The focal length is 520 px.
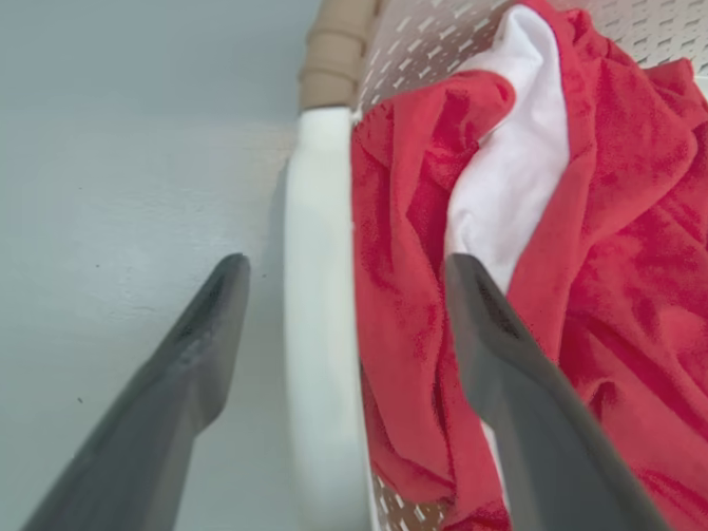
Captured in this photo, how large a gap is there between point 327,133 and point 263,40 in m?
0.169

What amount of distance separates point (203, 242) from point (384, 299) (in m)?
0.112

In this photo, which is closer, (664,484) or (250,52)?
(664,484)

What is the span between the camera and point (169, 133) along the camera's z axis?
8.89 inches

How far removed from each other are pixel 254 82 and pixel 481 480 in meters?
0.186

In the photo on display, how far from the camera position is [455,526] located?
0.557ft

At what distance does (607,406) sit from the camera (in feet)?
0.476

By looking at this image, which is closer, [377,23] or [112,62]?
[377,23]

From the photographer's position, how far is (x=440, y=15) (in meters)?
0.136

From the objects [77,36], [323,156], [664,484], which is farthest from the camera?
[77,36]

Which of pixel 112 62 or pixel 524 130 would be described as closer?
pixel 524 130

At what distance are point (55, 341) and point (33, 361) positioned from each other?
0.041 feet

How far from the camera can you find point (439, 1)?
5.08 inches

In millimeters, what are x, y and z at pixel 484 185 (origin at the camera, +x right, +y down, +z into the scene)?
(39, -24, 154)

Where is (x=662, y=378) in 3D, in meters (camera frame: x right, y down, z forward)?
(0.087, 0.032, 0.146)

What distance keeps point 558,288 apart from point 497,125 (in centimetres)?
5.2

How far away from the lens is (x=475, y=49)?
0.537 ft

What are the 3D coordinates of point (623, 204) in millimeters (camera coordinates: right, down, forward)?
(84, -19, 160)

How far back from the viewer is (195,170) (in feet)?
0.751

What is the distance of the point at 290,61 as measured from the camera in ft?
0.767

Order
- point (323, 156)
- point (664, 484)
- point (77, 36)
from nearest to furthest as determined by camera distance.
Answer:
1. point (323, 156)
2. point (664, 484)
3. point (77, 36)

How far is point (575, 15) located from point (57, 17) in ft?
0.683

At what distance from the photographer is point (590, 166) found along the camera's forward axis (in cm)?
15.7
